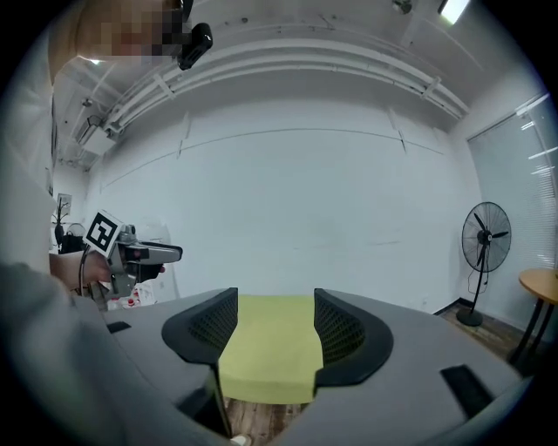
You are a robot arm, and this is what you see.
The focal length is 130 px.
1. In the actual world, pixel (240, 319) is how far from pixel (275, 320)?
18.8 cm
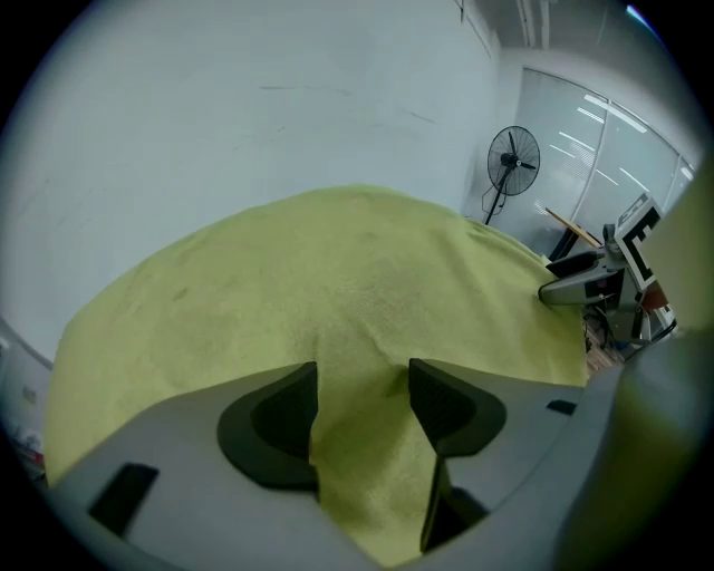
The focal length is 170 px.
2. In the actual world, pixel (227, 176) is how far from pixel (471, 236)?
60.6 cm
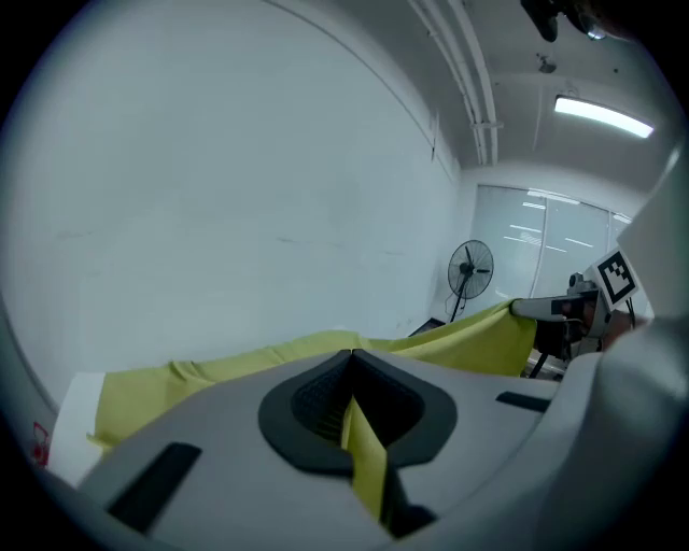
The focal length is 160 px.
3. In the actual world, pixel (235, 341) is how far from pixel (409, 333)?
181.6 cm
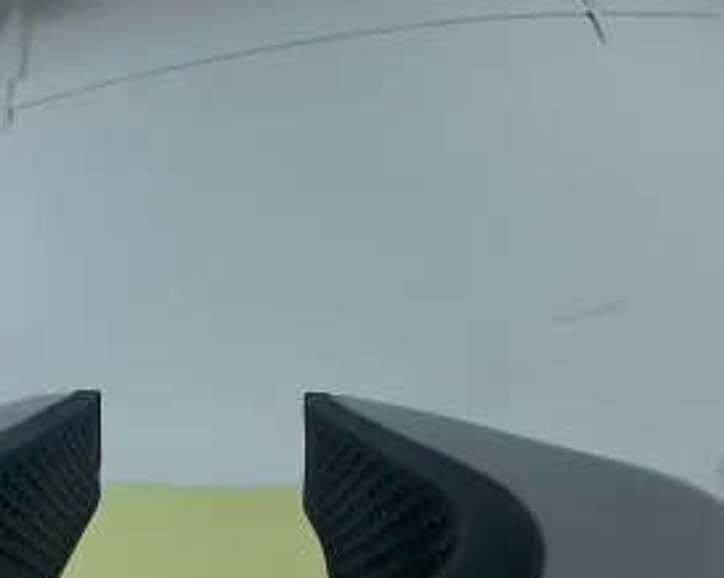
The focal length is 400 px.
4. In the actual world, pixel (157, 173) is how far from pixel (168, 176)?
4.1 cm
